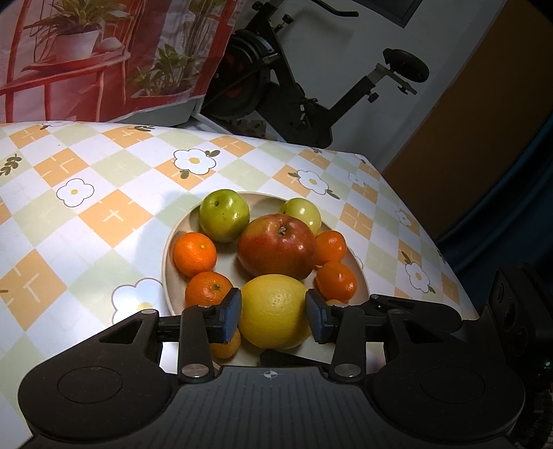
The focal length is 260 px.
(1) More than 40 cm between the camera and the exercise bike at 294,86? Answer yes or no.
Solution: yes
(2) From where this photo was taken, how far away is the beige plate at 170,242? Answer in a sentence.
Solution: The distance from the camera to the beige plate at 170,242 is 19.2 cm.
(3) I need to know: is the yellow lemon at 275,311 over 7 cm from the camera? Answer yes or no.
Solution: yes
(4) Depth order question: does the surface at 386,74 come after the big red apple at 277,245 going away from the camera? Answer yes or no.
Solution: yes
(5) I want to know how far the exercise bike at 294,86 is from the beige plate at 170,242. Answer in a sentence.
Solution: The 3D distance between the exercise bike at 294,86 and the beige plate at 170,242 comes to 99.0 cm.
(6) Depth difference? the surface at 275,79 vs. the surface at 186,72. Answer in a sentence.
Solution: How much farther the surface at 275,79 is than the surface at 186,72 from the camera: 21.3 cm.
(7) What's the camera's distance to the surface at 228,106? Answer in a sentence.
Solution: The distance from the camera to the surface at 228,106 comes out to 119.5 cm.
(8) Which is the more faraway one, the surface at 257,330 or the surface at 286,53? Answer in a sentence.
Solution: Of the two, the surface at 257,330 and the surface at 286,53, the farther is the surface at 286,53.
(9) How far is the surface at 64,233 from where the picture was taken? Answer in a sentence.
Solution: The depth at the surface at 64,233 is 17.6 cm.
